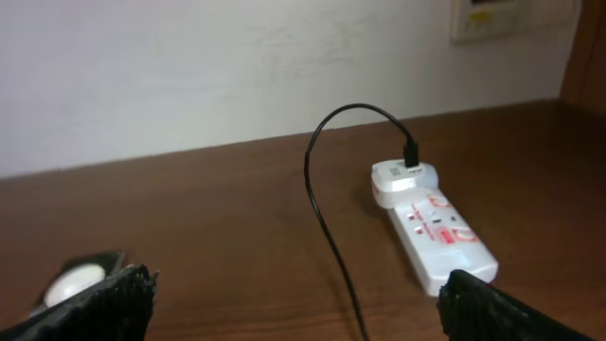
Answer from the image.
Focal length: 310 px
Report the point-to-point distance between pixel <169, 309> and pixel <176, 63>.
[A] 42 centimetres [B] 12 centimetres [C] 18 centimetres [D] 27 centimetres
A
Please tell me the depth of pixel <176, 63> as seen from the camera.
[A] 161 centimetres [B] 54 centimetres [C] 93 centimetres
B
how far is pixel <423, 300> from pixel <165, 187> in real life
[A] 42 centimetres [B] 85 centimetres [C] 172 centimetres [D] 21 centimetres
A
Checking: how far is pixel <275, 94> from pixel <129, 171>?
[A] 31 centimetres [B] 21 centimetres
A
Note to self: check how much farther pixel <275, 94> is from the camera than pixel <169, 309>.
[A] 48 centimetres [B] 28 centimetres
B
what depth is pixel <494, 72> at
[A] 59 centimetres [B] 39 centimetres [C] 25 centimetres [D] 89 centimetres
A
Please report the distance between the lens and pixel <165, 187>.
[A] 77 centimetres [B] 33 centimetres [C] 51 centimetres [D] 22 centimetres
C
